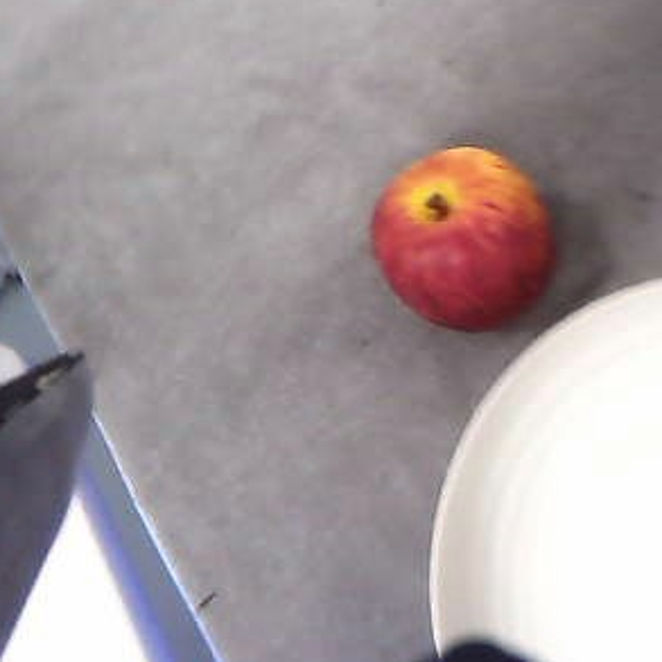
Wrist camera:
For the apple to be kept by the crop, which half of the frame should be trimmed off, left or right?
left

To push the apple out of the shot without it ever being centred, should the camera turn left or right?
left

